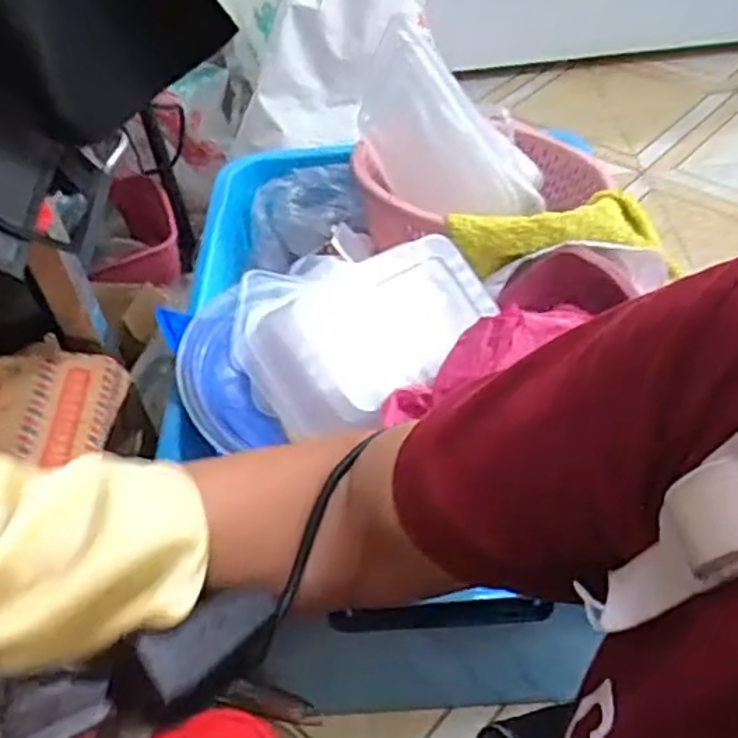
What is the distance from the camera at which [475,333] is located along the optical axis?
608 mm

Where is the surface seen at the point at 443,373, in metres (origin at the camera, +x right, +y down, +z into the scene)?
(0.057, 0.004, 0.598)

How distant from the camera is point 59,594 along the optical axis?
272 mm

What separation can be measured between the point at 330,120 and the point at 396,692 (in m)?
0.919

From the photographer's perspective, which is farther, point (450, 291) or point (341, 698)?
point (341, 698)

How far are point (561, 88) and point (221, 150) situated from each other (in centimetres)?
111.9

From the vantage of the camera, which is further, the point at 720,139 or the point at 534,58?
the point at 534,58

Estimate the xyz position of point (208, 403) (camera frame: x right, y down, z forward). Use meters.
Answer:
(-0.138, 0.030, 0.675)

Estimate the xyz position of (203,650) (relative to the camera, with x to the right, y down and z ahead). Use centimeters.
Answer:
(-6.1, 10.4, 28.8)

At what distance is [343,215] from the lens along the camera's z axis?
3.414 feet

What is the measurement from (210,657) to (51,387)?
0.430 meters

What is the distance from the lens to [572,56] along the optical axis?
7.966 ft

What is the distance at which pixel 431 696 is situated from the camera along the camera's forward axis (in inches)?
35.68

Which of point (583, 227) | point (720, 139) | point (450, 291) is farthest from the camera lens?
point (720, 139)

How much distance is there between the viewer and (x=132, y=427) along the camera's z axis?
30.88 inches

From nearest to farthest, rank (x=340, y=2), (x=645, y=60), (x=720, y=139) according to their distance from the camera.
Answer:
1. (x=340, y=2)
2. (x=720, y=139)
3. (x=645, y=60)

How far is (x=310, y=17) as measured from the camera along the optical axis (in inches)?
48.29

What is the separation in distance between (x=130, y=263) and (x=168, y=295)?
0.199 meters

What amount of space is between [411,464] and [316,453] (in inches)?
2.56

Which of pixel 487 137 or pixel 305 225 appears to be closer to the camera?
pixel 487 137

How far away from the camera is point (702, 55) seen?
2.293 meters

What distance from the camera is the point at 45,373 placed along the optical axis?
66.4 cm

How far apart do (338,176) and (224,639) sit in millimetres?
826
